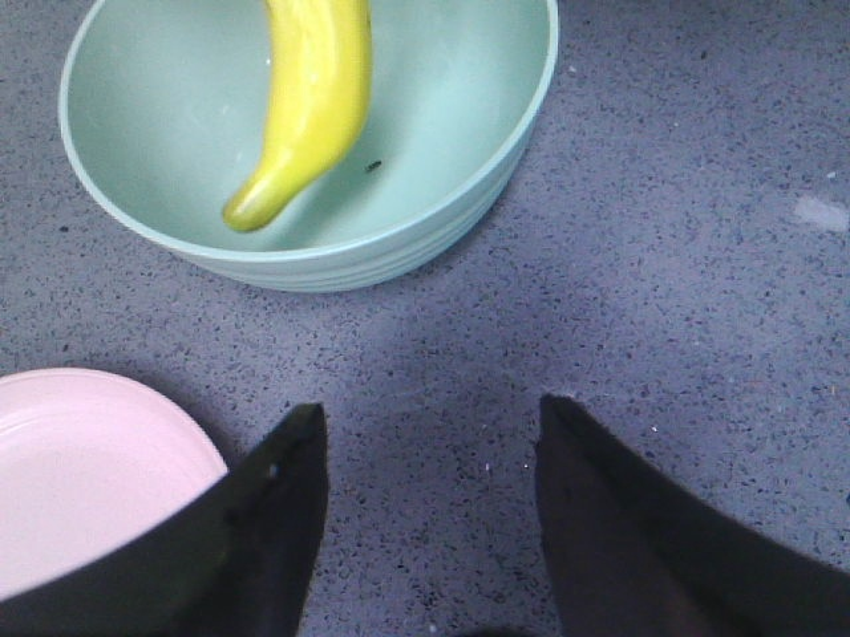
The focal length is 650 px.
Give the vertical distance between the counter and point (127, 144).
66 millimetres
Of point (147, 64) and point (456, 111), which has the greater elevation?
Point (147, 64)
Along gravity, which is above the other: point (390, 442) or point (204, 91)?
Point (204, 91)
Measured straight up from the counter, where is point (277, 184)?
72 millimetres
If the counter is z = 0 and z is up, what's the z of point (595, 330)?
0 millimetres
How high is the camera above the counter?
270 millimetres
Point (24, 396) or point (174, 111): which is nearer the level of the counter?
Point (24, 396)
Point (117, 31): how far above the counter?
83 millimetres
